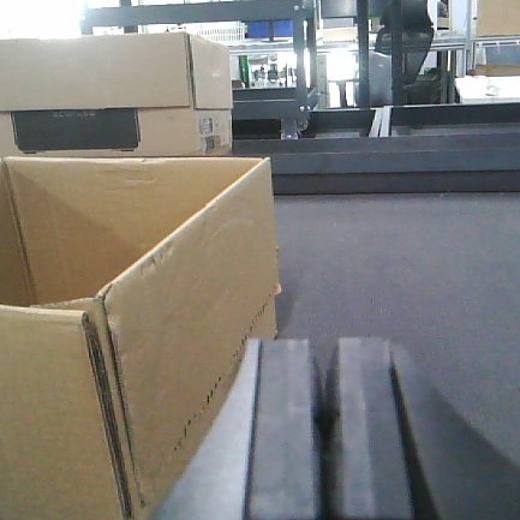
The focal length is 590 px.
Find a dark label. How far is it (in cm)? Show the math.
Position in the image: (75, 130)
Opposite edges: (75, 109), (76, 150)
Size in pixels = √((76 − 75)² + (150 − 109)²) = 41 px
True size ≈ 7.9 cm
Depth = focal length × true size ÷ size in pixels = 590 × 7.9 ÷ 41 = 113.7 cm
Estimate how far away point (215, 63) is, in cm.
116.2
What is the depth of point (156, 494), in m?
0.36
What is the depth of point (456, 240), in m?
0.85
